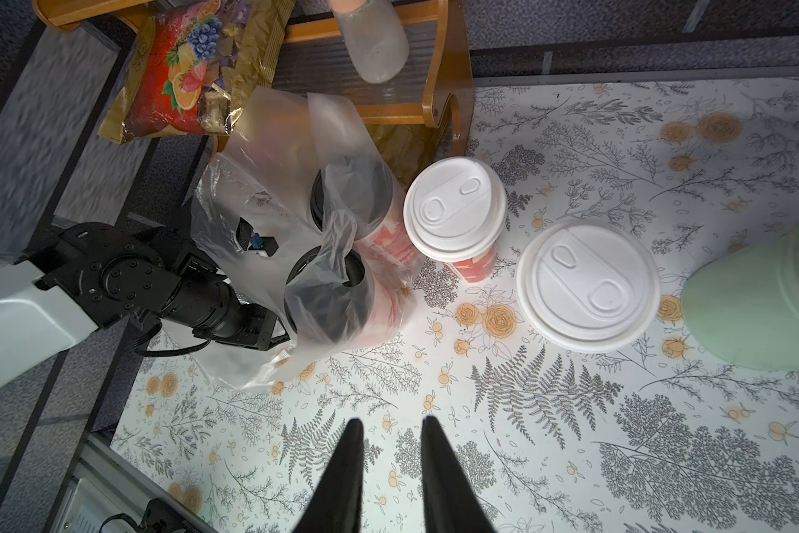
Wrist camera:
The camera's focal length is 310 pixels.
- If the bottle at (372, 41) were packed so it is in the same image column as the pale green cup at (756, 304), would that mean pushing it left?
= no
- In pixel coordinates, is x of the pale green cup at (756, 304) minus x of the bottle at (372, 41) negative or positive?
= positive
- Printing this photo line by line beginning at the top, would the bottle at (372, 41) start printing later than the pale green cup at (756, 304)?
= no
